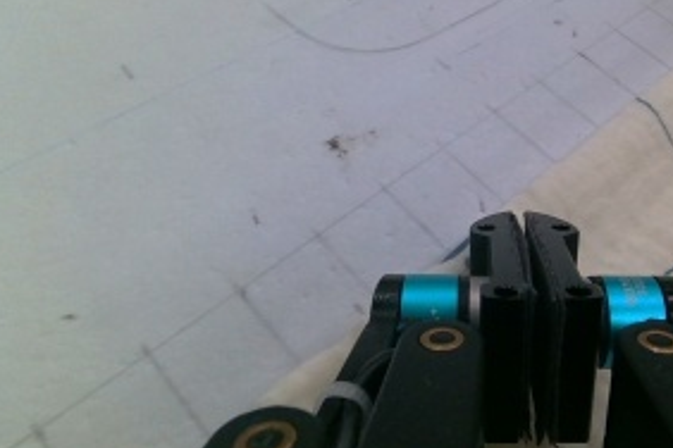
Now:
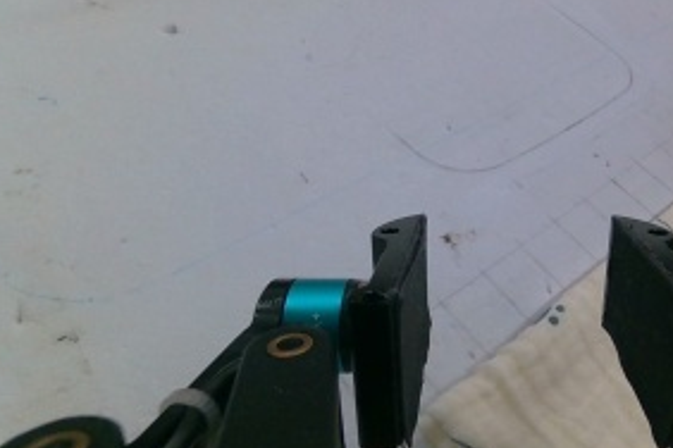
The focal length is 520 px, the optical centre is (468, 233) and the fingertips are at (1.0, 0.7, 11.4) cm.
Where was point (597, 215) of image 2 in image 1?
[557, 100]
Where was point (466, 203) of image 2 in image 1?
[366, 94]
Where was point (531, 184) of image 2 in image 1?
[462, 64]
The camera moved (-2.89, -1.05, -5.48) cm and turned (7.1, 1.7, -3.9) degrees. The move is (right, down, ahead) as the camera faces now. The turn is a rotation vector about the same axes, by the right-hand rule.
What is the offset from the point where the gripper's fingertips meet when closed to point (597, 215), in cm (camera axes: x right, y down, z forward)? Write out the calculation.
In image 1: (557, 100)
Lens distortion: small
With the camera's turn undone = (557, 100) rotated by (-7.1, -1.7, 3.9) degrees = (546, 173)
Disparity in x = 546 - 597 = -51 px
Pixels from centre = 546 - 468 = 78 px
Depth = (focal length · move right - pixels from centre · move ahead) / disparity = (520 · (-2.89) - 78 · (-5.48)) / (-51) = (-1502.8 - (-427.44)) / (-51) = -1075.36 / (-51) = 21.1 cm
Right of the camera = (x - centre x) · depth / focal length = (597 - 468) · 21.1 / 520 = 5.2 cm
Down from the camera = (y - centre y) · depth / focal length = (215 - 233) · 21.1 / 520 = -0.7 cm
Offset = (right, down, depth) - fingertips = (5.2, -0.7, 21.1) - (1.0, 0.7, 11.4) = (4.2, -1.4, 9.7) cm
Is that point where the fingertips would close? no
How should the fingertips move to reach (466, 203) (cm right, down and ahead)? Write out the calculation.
In image 1: (366, 94)
Lens distortion: small
With the camera's turn undone = (366, 94) rotated by (-7.1, -1.7, 3.9) degrees = (360, 154)
Disparity in x = 360 - 466 = -106 px
Pixels from centre = 360 - 468 = -108 px
Depth = (focal length · move right - pixels from centre · move ahead) / disparity = (520 · (-2.89) - (-108) · (-5.48)) / (-106) = (-1502.8 - 591.84) / (-106) = -2094.64 / (-106) = 19.8 cm
Right of the camera = (x - centre x) · depth / focal length = (466 - 468) · 19.8 / 520 = -0.1 cm
Down from the camera = (y - centre y) · depth / focal length = (203 - 233) · 19.8 / 520 = -1.1 cm
Offset = (right, down, depth) - fingertips = (-0.1, -1.1, 19.8) - (1.0, 0.7, 11.4) = (-1.1, -1.8, 8.4) cm
Is that point where the fingertips would close? no
